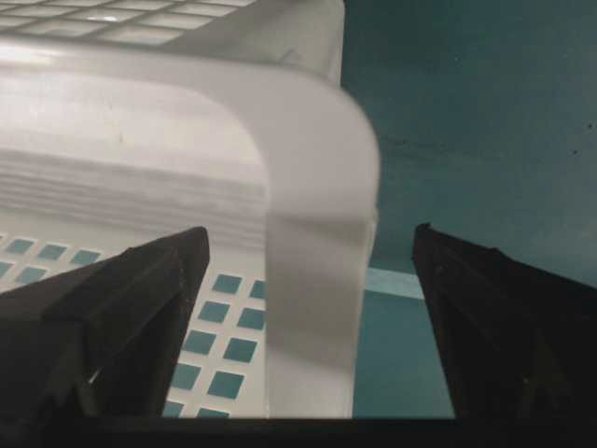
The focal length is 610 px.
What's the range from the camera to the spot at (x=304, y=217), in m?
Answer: ~0.095m
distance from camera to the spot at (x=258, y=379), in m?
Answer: ~0.204m
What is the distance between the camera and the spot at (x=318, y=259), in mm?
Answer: ~99mm
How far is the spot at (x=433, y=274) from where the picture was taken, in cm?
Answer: ~14.3cm
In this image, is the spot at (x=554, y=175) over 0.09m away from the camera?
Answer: Yes
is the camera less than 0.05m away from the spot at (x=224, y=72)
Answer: No
